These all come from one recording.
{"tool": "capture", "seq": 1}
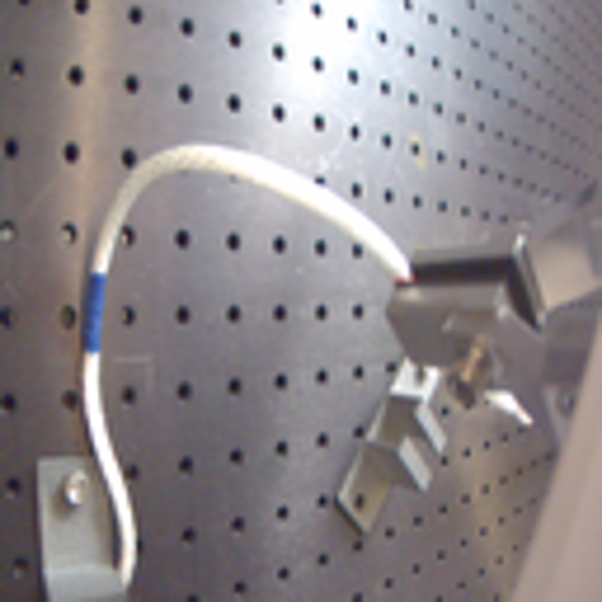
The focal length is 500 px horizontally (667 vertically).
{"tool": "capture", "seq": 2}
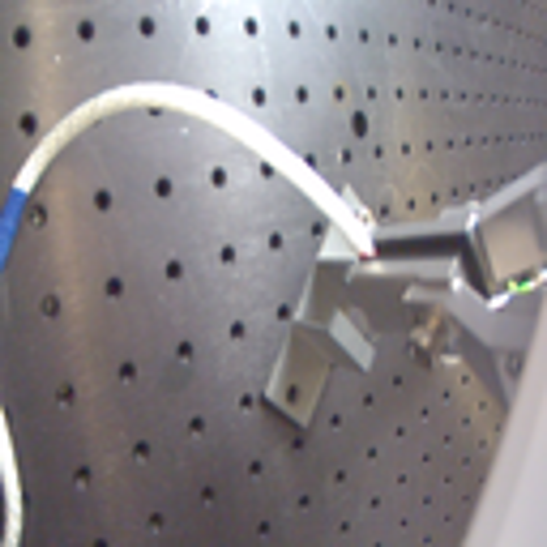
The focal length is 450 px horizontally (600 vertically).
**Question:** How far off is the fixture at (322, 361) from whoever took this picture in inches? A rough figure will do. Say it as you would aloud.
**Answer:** Nine inches

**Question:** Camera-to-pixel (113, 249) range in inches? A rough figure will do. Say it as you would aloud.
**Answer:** Six inches

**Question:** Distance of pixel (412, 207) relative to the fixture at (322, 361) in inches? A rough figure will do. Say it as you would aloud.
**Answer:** Four inches

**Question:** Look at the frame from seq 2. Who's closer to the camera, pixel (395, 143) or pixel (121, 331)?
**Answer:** Pixel (121, 331)

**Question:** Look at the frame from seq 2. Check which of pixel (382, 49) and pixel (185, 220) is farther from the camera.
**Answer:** Pixel (382, 49)

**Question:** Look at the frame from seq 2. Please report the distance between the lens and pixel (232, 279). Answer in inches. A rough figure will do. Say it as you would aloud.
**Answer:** Eight inches

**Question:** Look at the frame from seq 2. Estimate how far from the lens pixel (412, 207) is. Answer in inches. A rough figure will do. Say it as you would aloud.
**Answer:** Eleven inches

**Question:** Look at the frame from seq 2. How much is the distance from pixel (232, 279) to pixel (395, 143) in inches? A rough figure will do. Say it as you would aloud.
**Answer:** Five inches

